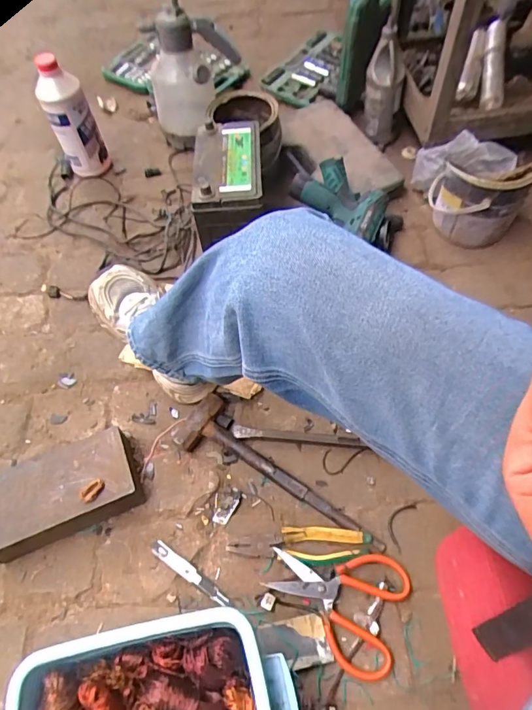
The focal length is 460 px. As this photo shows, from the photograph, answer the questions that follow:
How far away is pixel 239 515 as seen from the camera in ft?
2.27

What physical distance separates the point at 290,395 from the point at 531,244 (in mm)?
798

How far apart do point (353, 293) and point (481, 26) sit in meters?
0.99

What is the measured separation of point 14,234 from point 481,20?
42.47 inches

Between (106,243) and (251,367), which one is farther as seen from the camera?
(106,243)

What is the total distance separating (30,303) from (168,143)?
453mm

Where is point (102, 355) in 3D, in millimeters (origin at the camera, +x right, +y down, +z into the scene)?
(-294, 1, 827)

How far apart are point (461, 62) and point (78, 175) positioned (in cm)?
88.1

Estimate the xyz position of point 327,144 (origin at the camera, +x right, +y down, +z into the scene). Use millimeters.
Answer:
(135, -460, 1010)

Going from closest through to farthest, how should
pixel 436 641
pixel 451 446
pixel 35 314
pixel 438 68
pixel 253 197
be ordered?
1. pixel 451 446
2. pixel 436 641
3. pixel 253 197
4. pixel 35 314
5. pixel 438 68

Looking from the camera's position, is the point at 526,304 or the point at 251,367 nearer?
the point at 251,367

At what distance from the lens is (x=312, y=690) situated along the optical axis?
1.924ft

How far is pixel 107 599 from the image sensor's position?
0.64 m

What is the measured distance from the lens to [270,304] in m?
0.35

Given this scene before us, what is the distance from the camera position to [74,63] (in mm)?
1004

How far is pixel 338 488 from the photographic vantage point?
71.2cm

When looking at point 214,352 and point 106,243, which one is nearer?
point 214,352

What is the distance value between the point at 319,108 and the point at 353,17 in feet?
0.60

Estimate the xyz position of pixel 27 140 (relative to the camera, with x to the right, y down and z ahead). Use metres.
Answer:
(-0.523, -0.470, 1.009)

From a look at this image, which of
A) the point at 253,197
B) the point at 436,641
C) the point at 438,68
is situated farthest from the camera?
the point at 438,68

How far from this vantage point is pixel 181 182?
0.98m

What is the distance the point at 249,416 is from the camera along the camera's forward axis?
0.76m

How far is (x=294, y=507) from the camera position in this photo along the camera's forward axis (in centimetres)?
70.1
